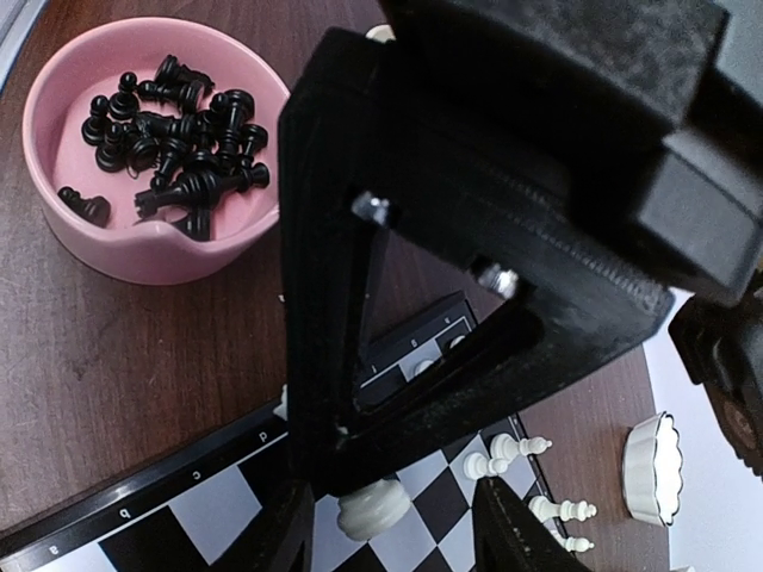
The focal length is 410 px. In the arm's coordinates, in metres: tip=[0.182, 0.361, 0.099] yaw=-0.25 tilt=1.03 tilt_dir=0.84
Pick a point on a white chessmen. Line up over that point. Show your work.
White chessmen: pixel (370, 511)
Where the gripper would land: (393, 499)
Gap right in the picture ≈ -0.012 m
Gap up in the picture ≈ -0.002 m
Picture right, in the arm's axes = (cos(yaw), sin(yaw)) = (cos(-0.25), sin(-0.25)) = (0.969, -0.247)
Picture up, in the arm's axes = (-sin(yaw), cos(yaw)) = (0.247, 0.969)
Move = gap right * picture right + gap up * picture up = -0.012 * (0.969, -0.247) + (-0.002) * (0.247, 0.969) = (-0.012, 0.001) m
Goal = tip + move = (0.182, 0.361) + (-0.012, 0.001) = (0.170, 0.362) m
Length of the move = sqrt((-0.012)^2 + 0.001^2) = 0.012 m
Already lined up (within 0.02 m)? 0.012 < 0.02, so yes
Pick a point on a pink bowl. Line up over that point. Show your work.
Pink bowl: pixel (147, 253)
Where the gripper would land: (393, 499)
Gap right in the picture ≈ -0.067 m
Gap up in the picture ≈ 0.069 m
Picture right, in the arm's axes = (cos(yaw), sin(yaw)) = (cos(-0.25), sin(-0.25)) = (0.969, -0.247)
Picture up, in the arm's axes = (-sin(yaw), cos(yaw)) = (0.247, 0.969)
Move = gap right * picture right + gap up * picture up = -0.067 * (0.969, -0.247) + 0.069 * (0.247, 0.969) = (-0.048, 0.083) m
Goal = tip + move = (0.182, 0.361) + (-0.048, 0.083) = (0.134, 0.444) m
Length of the move = sqrt((-0.048)^2 + 0.083^2) = 0.096 m
Already lined up (within 0.02 m)? 0.096 >= 0.02, so no
